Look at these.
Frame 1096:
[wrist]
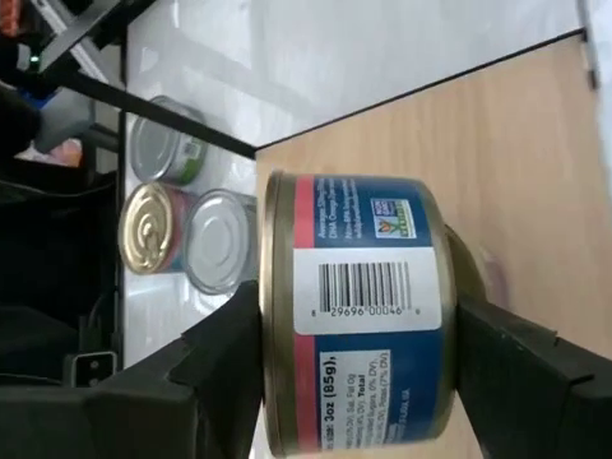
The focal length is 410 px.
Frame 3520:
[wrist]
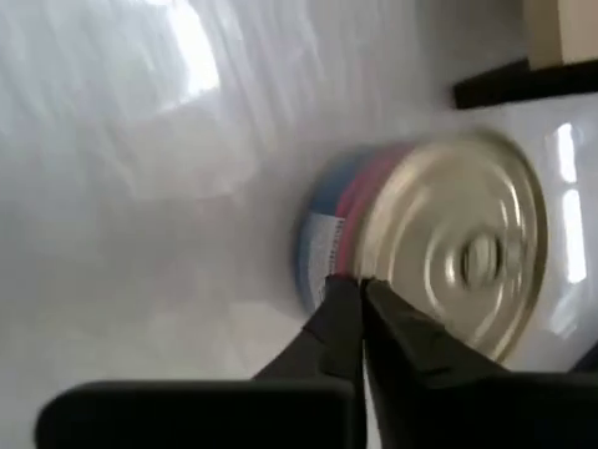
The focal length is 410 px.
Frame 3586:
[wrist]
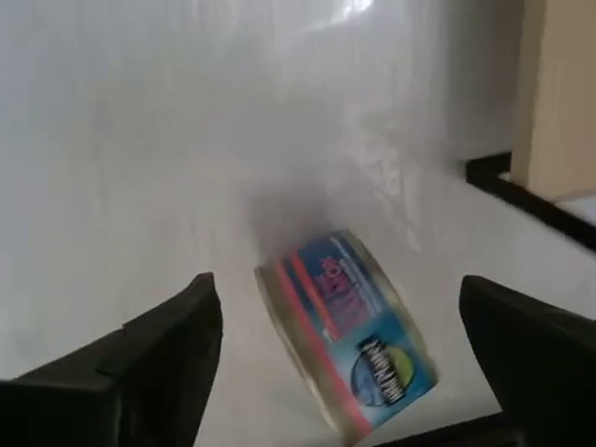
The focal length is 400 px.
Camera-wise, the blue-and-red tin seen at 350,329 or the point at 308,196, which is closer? The blue-and-red tin seen at 350,329
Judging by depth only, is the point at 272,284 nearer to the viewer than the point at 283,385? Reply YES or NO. YES
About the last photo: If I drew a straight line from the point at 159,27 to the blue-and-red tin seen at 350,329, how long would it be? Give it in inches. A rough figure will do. ~5 inches
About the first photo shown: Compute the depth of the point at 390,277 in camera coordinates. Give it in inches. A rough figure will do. ~3 inches
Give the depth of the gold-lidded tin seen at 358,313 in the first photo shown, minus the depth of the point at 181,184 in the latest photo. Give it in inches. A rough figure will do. -4 inches
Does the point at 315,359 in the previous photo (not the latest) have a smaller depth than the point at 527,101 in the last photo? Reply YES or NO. YES
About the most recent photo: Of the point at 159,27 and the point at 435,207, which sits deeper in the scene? The point at 435,207
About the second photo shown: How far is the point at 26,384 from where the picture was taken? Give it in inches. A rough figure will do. ~4 inches
